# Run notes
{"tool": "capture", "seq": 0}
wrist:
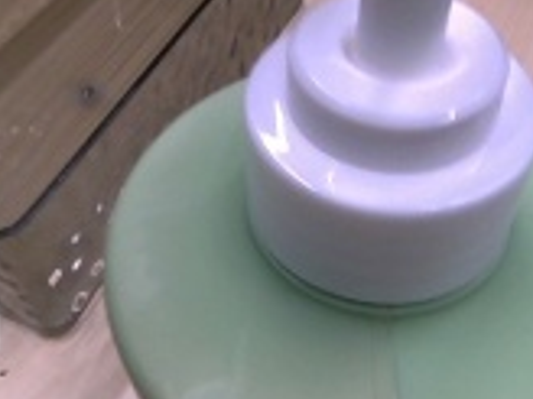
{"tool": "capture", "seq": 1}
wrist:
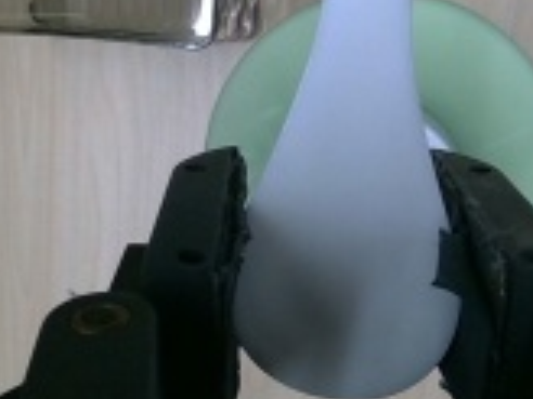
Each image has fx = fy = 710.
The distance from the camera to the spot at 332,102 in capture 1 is 9.9 cm.
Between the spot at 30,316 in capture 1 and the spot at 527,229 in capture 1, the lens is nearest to the spot at 527,229 in capture 1.
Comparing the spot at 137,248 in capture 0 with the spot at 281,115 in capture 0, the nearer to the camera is the spot at 281,115 in capture 0.
